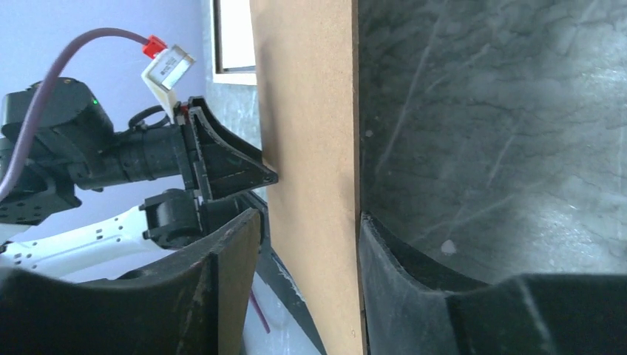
From the viewpoint of this photo, the point at <531, 252> is 16.2 centimeters away.
The camera is separated from the point at <557, 122> by 14.6 centimeters.
Ranking the point at <124, 270> and the point at <61, 121> by depth, the farther comes out as the point at <124, 270>.
